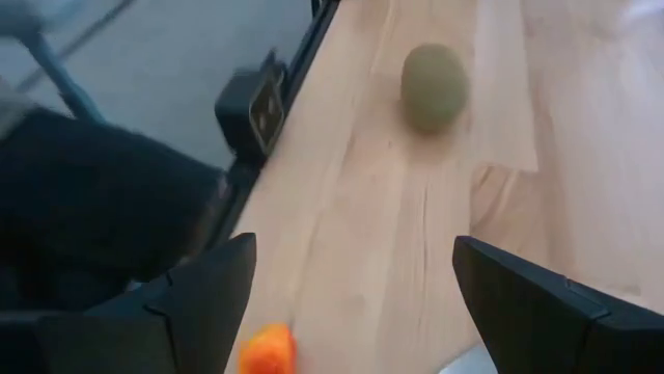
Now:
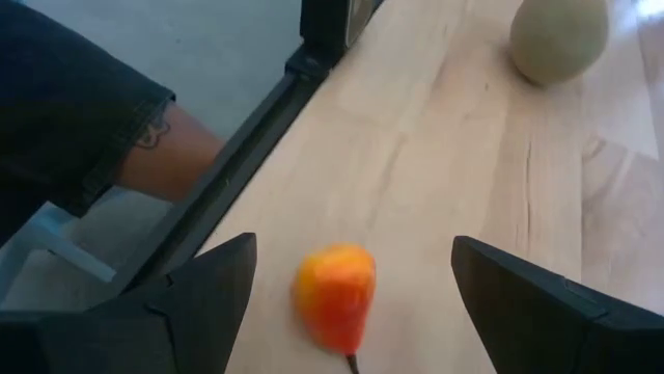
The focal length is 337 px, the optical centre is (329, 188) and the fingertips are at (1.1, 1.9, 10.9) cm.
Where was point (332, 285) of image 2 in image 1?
[254, 361]
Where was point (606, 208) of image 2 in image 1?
[492, 229]
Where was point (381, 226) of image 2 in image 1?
[308, 290]
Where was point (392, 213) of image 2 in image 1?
[316, 276]
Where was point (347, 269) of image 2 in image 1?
[263, 348]
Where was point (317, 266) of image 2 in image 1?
[246, 348]
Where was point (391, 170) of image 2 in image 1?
[314, 243]
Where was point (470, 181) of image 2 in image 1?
[377, 234]
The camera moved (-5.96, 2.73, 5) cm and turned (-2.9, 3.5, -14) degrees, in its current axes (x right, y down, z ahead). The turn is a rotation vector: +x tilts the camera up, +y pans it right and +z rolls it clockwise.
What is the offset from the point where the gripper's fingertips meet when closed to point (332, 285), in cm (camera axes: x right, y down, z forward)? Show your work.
Match in image 1: (254, 361)
Lens distortion: small
Corrected for the turn = (254, 361) rotated by (2.9, -3.5, 14) degrees = (197, 318)
Shift in x = 197 - 332 = -135 px
Pixels from centre = 197 - 329 = -132 px
Depth = (focal length * move right - pixels from centre * move ahead) / shift = (337 * (-5.96) - (-132) * 5) / (-135) = (-2008.52 - (-660)) / (-135) = -1348.52 / (-135) = 10.0 cm
Right of the camera = (x - centre x) * depth / focal length = (332 - 329) * 10.0 / 337 = 0.1 cm
Down from the camera = (y - centre y) * depth / focal length = (285 - 188) * 10.0 / 337 = 2.9 cm
From the fingertips = (right, down, depth) - fingertips = (0.1, 2.9, 10.0) - (1.1, 1.9, 10.9) = (-1.0, 1.0, -0.9) cm
Is that point where the fingertips would close? yes
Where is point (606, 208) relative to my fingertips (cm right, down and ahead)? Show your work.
Match in image 1: (492, 229)
Lens distortion: small
Corrected for the turn = (492, 229) rotated by (2.9, -3.5, 14) degrees = (454, 246)
Shift in x = 454 - 606 = -152 px
Pixels from centre = 454 - 329 = 125 px
Depth = (focal length * move right - pixels from centre * move ahead) / shift = (337 * (-5.96) - 125 * 5) / (-152) = (-2008.52 - 625) / (-152) = -2633.52 / (-152) = 17.3 cm
Right of the camera: about 14.4 cm
Down from the camera: about 1.0 cm
From the fingertips = (right, down, depth) - fingertips = (14.4, 1.0, 17.3) - (1.1, 1.9, 10.9) = (13.3, -0.9, 6.4) cm
Is that point where the fingertips would close? no
